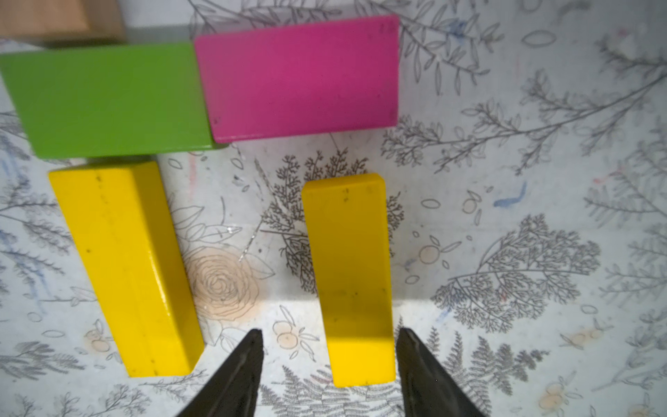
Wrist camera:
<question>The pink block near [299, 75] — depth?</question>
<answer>72mm</answer>
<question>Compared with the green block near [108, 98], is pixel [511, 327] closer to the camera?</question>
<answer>no</answer>
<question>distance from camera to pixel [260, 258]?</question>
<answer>106mm</answer>
